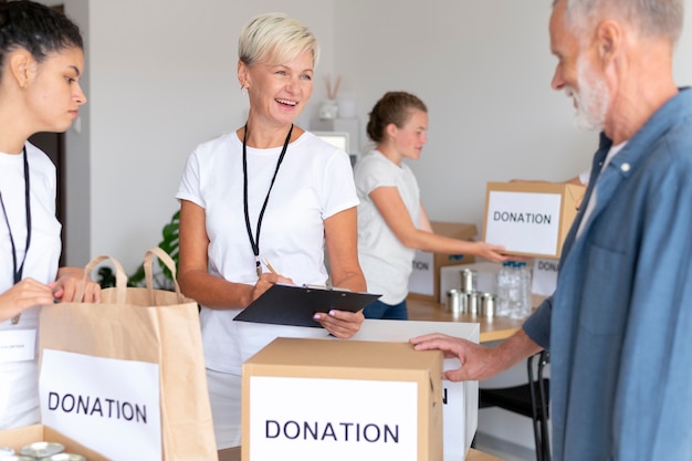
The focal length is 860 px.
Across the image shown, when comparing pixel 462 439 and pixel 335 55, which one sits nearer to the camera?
pixel 462 439

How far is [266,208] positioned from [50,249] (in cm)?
50

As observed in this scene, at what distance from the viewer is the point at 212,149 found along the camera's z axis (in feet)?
6.91

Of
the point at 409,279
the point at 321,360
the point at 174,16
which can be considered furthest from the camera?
the point at 174,16

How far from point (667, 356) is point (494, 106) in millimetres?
3646

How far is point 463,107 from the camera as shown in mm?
4871

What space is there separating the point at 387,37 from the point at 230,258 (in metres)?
3.64

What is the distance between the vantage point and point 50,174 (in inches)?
72.3

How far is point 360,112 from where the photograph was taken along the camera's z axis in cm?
567

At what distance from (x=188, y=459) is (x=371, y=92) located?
4316 mm

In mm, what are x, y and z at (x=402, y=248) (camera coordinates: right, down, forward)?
(241, 75, 3627)

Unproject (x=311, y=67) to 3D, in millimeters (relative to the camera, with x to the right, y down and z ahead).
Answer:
(-85, -395, 2080)

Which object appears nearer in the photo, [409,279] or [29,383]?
[29,383]

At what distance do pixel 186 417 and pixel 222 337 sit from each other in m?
0.59

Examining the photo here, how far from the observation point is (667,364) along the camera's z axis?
45.8 inches

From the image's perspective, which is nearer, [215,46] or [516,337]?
[516,337]

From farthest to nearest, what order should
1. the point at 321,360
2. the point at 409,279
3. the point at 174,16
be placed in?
the point at 174,16 > the point at 409,279 > the point at 321,360

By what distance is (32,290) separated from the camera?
157 cm

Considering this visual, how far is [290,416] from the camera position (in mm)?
1434

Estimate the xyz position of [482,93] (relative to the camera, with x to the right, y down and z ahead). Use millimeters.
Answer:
(760, -763, 4758)

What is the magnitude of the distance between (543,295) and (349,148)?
2028mm

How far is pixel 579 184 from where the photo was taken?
146 inches

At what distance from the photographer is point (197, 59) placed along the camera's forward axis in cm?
563
